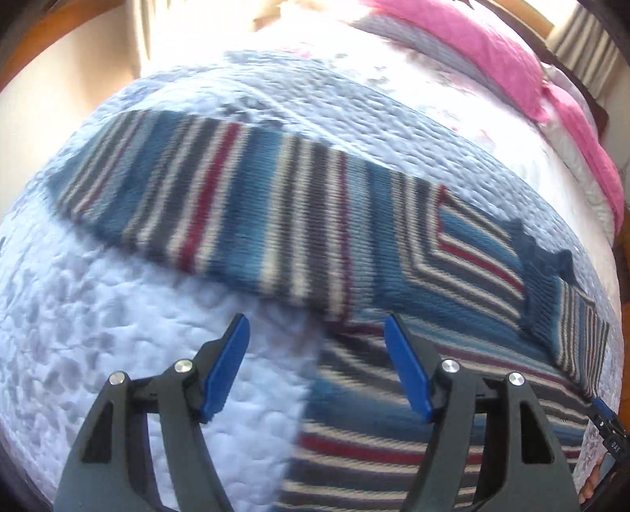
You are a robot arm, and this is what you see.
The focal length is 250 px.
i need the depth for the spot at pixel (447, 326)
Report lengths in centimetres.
17.9
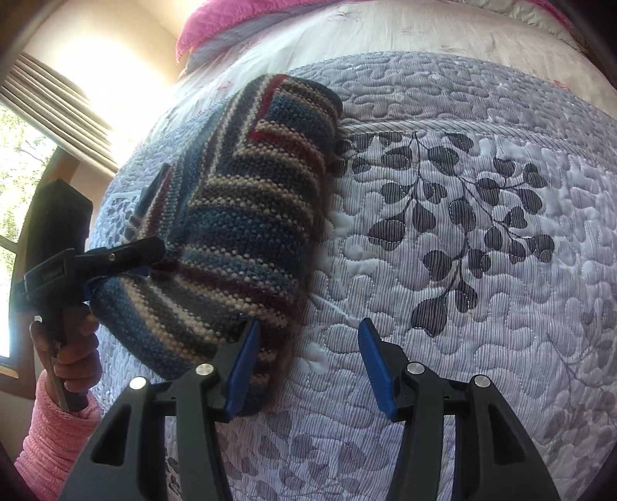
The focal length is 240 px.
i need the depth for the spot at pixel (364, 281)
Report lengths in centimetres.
15.8
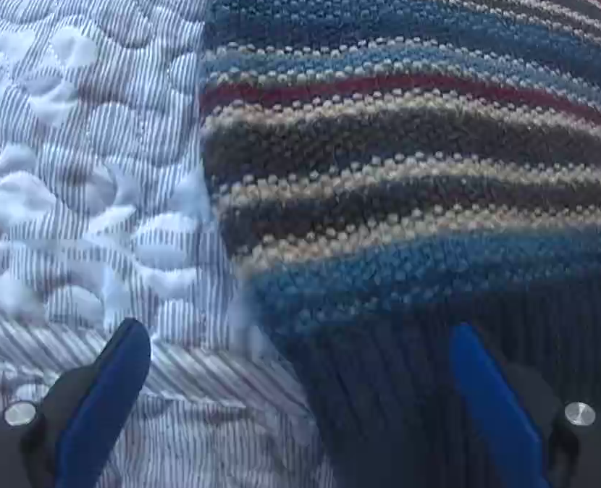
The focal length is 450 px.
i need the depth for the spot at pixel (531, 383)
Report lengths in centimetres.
8.3
